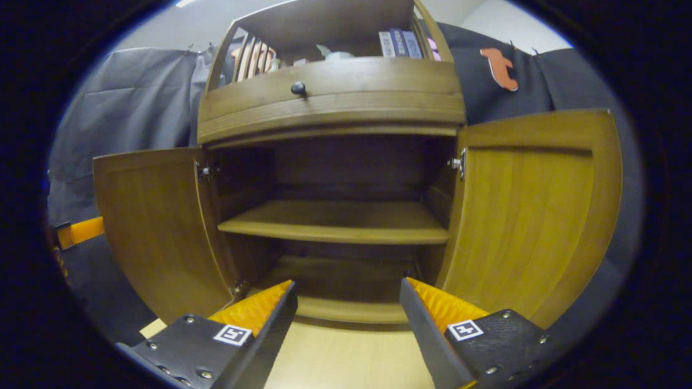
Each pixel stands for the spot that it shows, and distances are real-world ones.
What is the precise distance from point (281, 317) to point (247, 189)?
0.476m

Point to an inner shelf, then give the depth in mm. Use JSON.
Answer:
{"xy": [338, 221], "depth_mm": 419}

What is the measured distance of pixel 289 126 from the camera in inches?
11.38

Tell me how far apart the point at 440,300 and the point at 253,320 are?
114 mm

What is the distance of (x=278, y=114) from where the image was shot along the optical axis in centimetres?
28.8

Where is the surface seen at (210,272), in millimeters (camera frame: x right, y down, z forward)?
(-306, 197, 343)

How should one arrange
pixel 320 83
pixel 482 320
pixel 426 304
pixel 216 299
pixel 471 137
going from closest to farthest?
pixel 482 320, pixel 426 304, pixel 471 137, pixel 320 83, pixel 216 299

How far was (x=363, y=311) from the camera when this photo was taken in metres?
0.433

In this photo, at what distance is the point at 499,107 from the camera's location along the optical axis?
1.775ft

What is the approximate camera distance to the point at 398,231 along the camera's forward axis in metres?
0.359

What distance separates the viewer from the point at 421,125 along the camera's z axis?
265 millimetres

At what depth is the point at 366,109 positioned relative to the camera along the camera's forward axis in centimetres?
26.6

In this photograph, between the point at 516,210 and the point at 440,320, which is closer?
the point at 440,320

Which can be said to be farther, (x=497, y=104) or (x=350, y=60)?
(x=497, y=104)

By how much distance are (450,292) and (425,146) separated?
41.2 centimetres

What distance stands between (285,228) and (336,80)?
1.048ft

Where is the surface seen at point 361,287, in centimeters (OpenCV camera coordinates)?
(4.7, 31.3, 53.8)

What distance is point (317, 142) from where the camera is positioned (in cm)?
57.4
